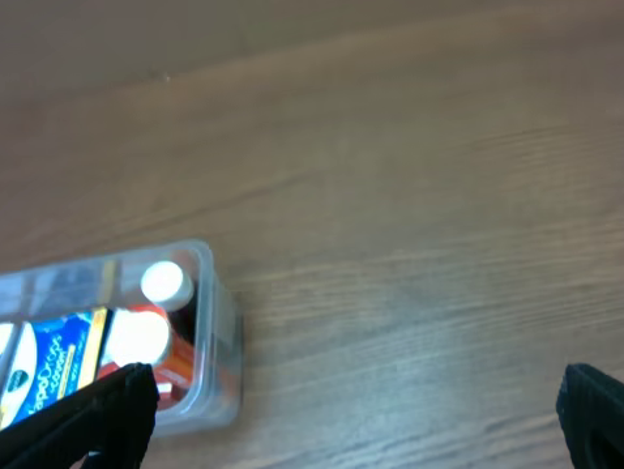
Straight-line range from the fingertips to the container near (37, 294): 38.5 centimetres.
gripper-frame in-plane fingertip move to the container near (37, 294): Left 27.5 centimetres, down 13.0 centimetres.
